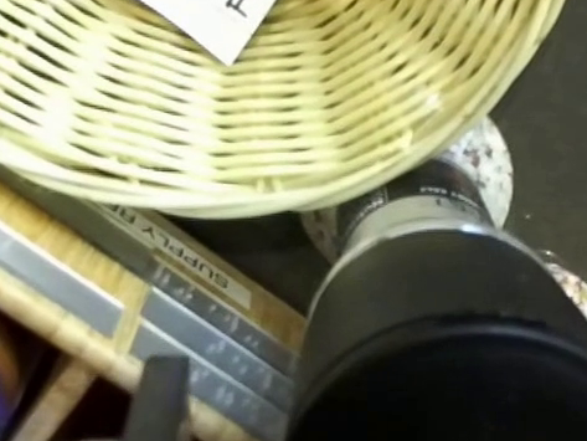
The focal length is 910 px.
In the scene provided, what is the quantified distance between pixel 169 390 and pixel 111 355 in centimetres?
6.5

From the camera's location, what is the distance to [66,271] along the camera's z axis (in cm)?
21.3

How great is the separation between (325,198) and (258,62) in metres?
0.05

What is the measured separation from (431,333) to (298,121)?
0.11 m

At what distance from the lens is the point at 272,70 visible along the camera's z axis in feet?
0.81

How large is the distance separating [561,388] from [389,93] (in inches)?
4.34

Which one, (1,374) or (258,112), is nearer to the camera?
(1,374)

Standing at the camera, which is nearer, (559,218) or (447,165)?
(447,165)

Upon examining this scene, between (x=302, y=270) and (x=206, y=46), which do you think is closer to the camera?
(x=206, y=46)

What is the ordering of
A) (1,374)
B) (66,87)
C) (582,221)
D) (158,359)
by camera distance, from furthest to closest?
(582,221)
(66,87)
(1,374)
(158,359)

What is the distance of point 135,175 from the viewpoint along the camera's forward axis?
0.22 m

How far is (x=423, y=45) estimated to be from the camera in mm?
229

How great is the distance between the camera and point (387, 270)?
0.16 m

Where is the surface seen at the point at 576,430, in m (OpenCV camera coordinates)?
(0.042, 0.031, 0.135)

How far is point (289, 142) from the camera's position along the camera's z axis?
22.9cm

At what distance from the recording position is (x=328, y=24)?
250 mm

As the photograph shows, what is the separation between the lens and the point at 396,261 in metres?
0.16

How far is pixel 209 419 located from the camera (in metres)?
0.20

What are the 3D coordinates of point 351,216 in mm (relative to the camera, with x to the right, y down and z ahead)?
(14, -1, 218)

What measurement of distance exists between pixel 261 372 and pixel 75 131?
76 millimetres

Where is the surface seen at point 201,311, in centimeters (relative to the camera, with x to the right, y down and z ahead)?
(-2.4, 2.4, 23.8)

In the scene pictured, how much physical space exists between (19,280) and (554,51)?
0.16m

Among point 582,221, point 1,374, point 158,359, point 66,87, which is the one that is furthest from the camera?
point 582,221
